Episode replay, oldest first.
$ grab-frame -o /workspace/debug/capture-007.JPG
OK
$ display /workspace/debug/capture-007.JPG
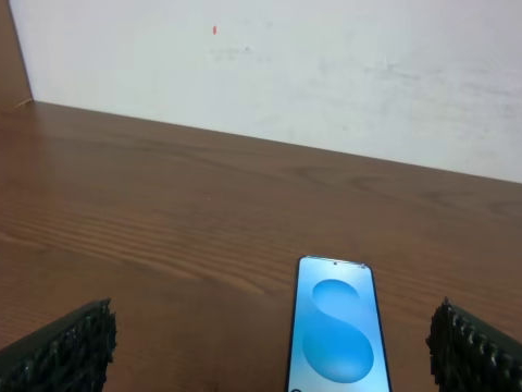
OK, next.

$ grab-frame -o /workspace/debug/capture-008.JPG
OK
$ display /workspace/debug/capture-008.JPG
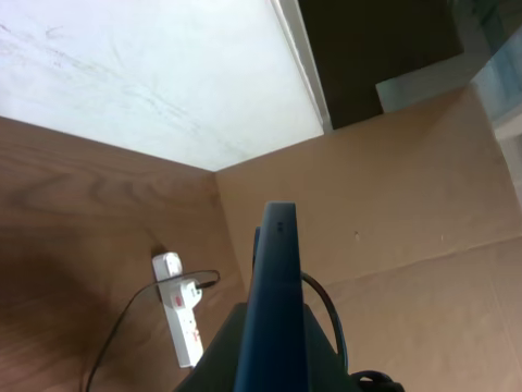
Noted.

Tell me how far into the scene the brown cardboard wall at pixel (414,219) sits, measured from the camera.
The camera is separated from the brown cardboard wall at pixel (414,219) by 91.7 centimeters.
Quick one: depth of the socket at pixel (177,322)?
The socket at pixel (177,322) sits 63.8 centimeters from the camera.
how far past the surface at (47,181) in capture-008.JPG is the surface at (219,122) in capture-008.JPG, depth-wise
Along the viewing axis, the surface at (219,122) in capture-008.JPG lies beyond the surface at (47,181) in capture-008.JPG by 18.5 centimeters.
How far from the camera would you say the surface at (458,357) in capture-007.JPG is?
The camera is separated from the surface at (458,357) in capture-007.JPG by 8.0 centimeters.
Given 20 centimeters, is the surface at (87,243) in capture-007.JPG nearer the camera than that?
No
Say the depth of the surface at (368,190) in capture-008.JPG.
The surface at (368,190) in capture-008.JPG lies at roughly 95.5 centimeters from the camera.
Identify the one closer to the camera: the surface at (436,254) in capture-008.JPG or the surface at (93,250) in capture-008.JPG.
Depth-wise, of the surface at (436,254) in capture-008.JPG and the surface at (93,250) in capture-008.JPG, the nearer is the surface at (93,250) in capture-008.JPG.
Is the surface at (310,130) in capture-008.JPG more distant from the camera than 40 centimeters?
Yes
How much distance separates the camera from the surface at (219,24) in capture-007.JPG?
The distance from the camera to the surface at (219,24) in capture-007.JPG is 54.9 centimeters.
